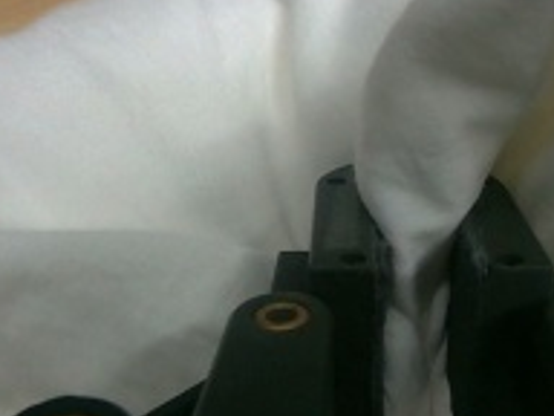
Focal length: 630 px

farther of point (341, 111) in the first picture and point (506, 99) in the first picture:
Point (341, 111) in the first picture.
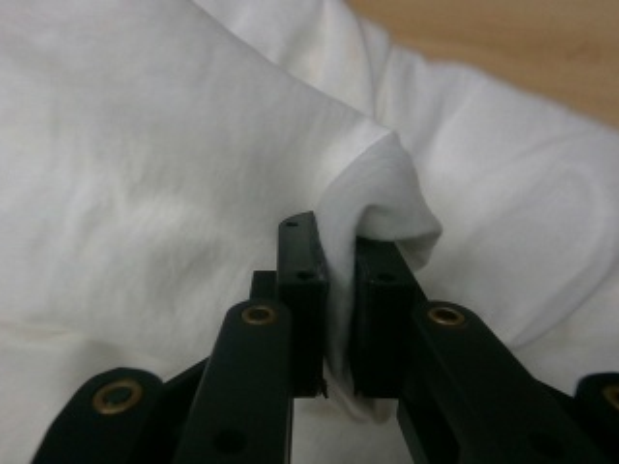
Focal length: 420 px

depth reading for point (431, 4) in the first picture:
90 millimeters.
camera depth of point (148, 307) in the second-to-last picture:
102 millimeters.
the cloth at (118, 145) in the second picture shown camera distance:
139 millimeters.
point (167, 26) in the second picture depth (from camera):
150 millimeters.
